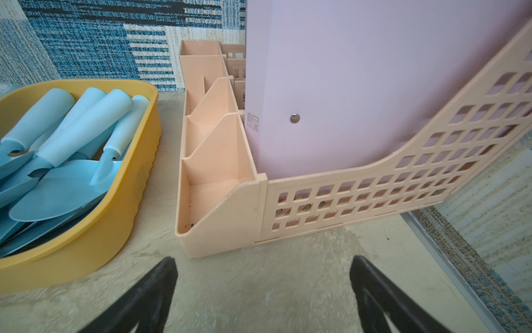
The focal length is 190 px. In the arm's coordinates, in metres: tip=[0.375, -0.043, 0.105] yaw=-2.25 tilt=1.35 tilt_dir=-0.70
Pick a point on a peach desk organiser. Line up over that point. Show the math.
Peach desk organiser: at (219, 225)
Going straight down, the gripper lands at: (252, 323)
Error right in the image ≈ -0.032 m
Error up in the image ≈ 0.045 m
Image right, in the arm's axes = (cos(yaw), sin(yaw)) = (cos(-2.25), sin(-2.25)) = (-0.628, -0.778)
Image up, in the arm's axes = (-sin(yaw), cos(yaw)) = (0.778, -0.628)
Move = error right × image right + error up × image up = -0.032 × (-0.628, -0.778) + 0.045 × (0.778, -0.628) = (0.055, -0.003) m
Goal = tip + move = (0.375, -0.043) + (0.055, -0.003) = (0.430, -0.046) m
Distance to move = √(0.055² + (-0.003)²) = 0.055 m
Lined up before the move (within 0.02 m)? 0.055 ≥ 0.02, so no
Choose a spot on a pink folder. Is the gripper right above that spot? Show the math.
Pink folder: at (373, 86)
Going straight down, the gripper lands at: (252, 323)
Error right in the image ≈ 0.079 m
Error up in the image ≈ 0.106 m
Image right, in the arm's axes = (cos(yaw), sin(yaw)) = (cos(-2.25), sin(-2.25)) = (-0.628, -0.778)
Image up, in the arm's axes = (-sin(yaw), cos(yaw)) = (0.778, -0.628)
Move = error right × image right + error up × image up = 0.079 × (-0.628, -0.778) + 0.106 × (0.778, -0.628) = (0.033, -0.128) m
Goal = tip + move = (0.375, -0.043) + (0.033, -0.128) = (0.408, -0.171) m
Distance to move = √(0.033² + (-0.128)²) = 0.132 m
Lined up (within 0.02 m)? 0.132 ≥ 0.02, so no
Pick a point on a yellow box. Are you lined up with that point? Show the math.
Yellow box: at (114, 230)
Going straight down, the gripper lands at: (252, 323)
Error right in the image ≈ -0.121 m
Error up in the image ≈ 0.046 m
Image right, in the arm's axes = (cos(yaw), sin(yaw)) = (cos(-2.25), sin(-2.25)) = (-0.628, -0.778)
Image up, in the arm's axes = (-sin(yaw), cos(yaw)) = (0.778, -0.628)
Move = error right × image right + error up × image up = -0.121 × (-0.628, -0.778) + 0.046 × (0.778, -0.628) = (0.112, 0.065) m
Goal = tip + move = (0.375, -0.043) + (0.112, 0.065) = (0.487, 0.022) m
Distance to move = √(0.112² + 0.065²) = 0.129 m
Lined up (within 0.02 m)? 0.129 ≥ 0.02, so no
